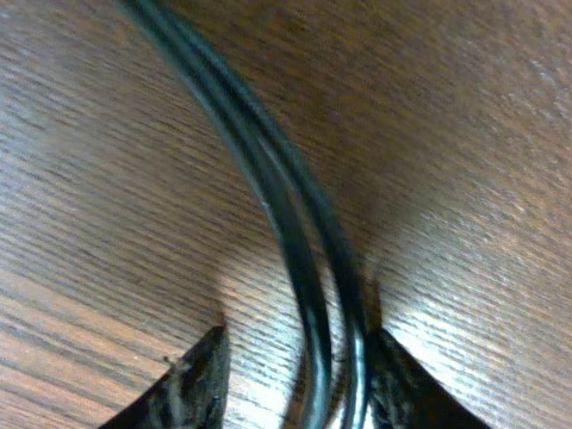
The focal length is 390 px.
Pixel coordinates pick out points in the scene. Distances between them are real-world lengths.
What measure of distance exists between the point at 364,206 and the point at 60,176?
0.222 feet

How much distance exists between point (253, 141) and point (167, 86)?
0.82 inches

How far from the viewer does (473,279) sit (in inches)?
3.56

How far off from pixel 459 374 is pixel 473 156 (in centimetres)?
5.7

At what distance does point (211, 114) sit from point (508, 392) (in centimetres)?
10.3

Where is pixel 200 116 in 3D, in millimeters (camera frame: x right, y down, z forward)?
(-18, -21, 82)

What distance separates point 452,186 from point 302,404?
0.224ft

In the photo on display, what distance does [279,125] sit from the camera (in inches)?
3.19

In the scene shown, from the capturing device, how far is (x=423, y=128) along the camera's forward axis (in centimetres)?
8.0

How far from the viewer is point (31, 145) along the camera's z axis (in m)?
0.085

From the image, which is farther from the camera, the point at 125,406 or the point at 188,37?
the point at 125,406

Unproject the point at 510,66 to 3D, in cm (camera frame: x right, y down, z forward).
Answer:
(4.5, -3.0, 7.6)

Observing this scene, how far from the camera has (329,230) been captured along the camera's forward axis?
87mm

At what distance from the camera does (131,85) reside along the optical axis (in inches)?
3.17

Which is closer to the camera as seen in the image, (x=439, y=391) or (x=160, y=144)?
(x=439, y=391)

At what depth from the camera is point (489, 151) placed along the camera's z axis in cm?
8.1

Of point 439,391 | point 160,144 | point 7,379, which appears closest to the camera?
point 439,391

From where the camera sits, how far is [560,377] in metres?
0.098

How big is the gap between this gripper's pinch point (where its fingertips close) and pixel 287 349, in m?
0.004

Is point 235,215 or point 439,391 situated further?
point 235,215

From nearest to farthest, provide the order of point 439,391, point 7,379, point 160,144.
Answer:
point 439,391 < point 160,144 < point 7,379

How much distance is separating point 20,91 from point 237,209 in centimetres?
5.1

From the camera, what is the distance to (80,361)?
10.2cm

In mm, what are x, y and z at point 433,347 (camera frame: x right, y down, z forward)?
(37, 34, 96)

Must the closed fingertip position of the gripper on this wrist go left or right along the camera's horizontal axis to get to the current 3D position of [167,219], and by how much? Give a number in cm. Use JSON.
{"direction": "left", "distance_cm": 3.0}

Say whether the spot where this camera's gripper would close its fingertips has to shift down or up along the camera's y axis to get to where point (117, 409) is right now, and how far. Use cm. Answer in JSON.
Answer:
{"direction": "down", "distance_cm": 1.9}

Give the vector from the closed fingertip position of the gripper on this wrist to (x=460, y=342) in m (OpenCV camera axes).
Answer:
(0.041, -0.002, 0.001)
